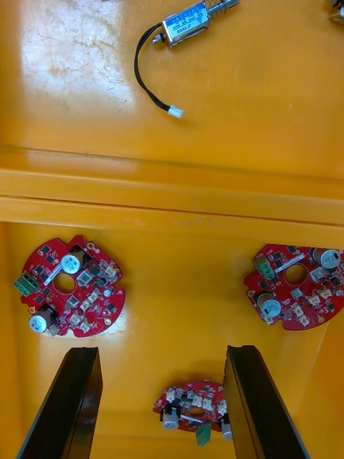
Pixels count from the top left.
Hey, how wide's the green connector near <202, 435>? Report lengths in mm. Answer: 15 mm
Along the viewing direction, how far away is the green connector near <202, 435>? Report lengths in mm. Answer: 298 mm
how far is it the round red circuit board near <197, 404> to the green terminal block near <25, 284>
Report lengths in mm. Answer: 203 mm
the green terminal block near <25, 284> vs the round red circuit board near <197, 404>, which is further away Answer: The round red circuit board
